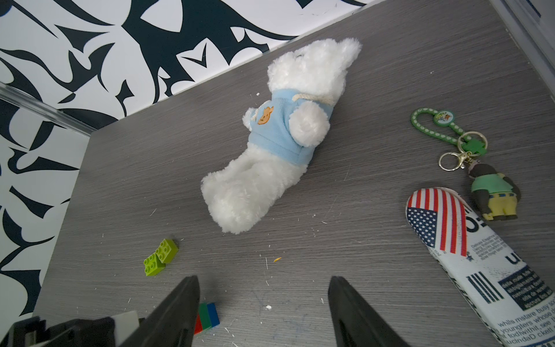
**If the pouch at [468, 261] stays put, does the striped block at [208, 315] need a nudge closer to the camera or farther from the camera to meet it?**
Closer.

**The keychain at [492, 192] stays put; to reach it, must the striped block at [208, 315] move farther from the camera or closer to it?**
Closer.

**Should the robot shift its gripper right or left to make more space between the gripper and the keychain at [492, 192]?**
Left.

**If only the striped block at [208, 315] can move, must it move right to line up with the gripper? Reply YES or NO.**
YES.

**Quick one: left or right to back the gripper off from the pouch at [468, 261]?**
Left.

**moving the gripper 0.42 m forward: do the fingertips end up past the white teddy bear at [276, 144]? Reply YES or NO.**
YES.

